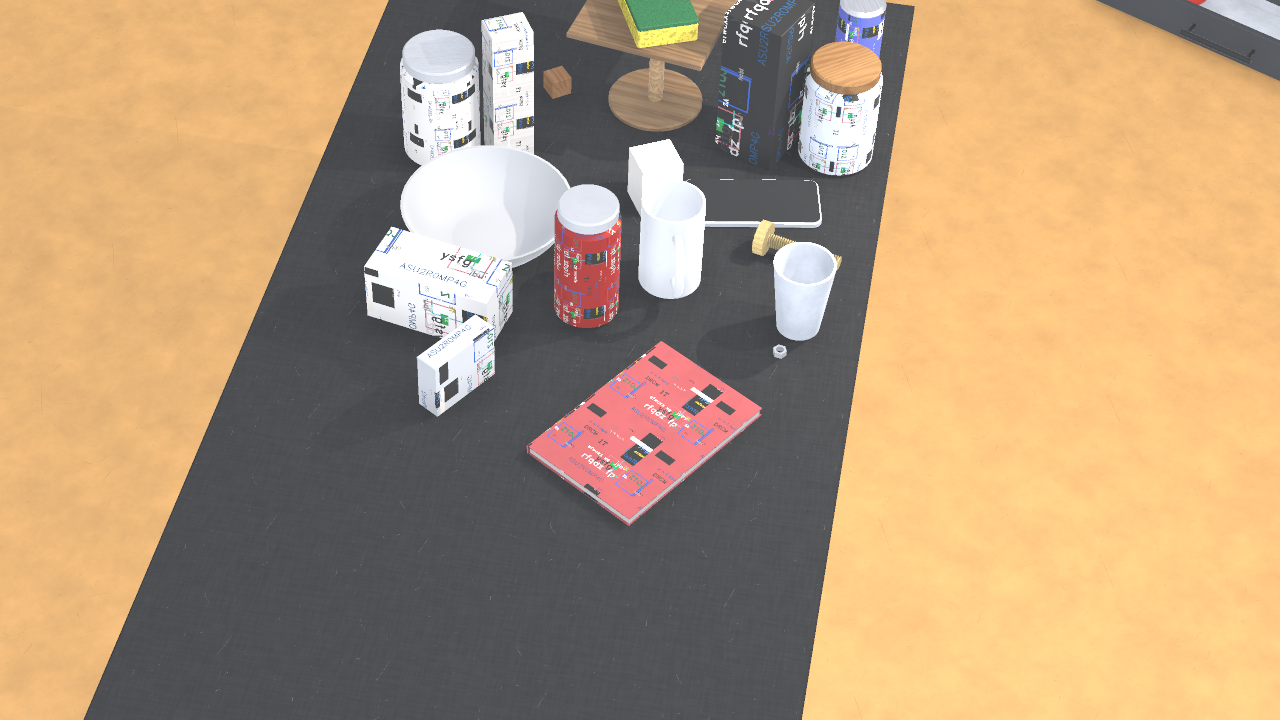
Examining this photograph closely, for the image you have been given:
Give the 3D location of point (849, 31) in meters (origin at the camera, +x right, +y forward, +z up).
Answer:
(0.239, 2.576, 0.375)

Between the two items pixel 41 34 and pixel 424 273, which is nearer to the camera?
pixel 424 273

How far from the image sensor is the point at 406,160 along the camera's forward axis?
100.73 inches

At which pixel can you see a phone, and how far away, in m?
[760,202], 2.517 m

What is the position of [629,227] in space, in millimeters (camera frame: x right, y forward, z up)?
(-12, 2494, 146)

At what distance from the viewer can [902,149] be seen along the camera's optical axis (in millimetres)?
3758

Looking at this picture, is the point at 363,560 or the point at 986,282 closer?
the point at 363,560

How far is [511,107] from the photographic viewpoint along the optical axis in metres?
2.507

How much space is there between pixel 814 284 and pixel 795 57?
1.020 feet

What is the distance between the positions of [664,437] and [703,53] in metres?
0.468

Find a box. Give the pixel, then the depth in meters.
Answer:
(763,78), 2.480 meters

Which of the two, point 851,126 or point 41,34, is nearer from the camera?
point 851,126

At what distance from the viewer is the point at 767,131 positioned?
252.8 cm

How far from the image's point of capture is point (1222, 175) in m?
3.739

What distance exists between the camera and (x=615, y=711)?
205.0 cm

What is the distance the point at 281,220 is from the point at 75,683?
91.5 centimetres

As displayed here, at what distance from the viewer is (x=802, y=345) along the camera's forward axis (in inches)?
93.60

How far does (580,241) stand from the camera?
7.502ft

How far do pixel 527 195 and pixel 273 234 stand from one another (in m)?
1.161
